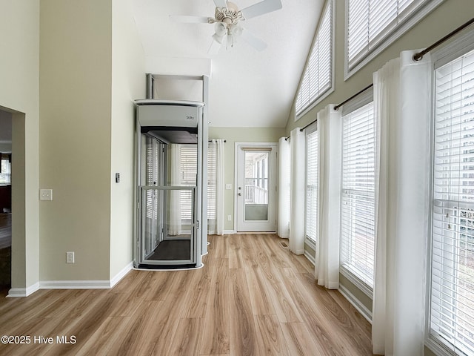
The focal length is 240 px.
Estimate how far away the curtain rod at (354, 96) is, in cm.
222.8
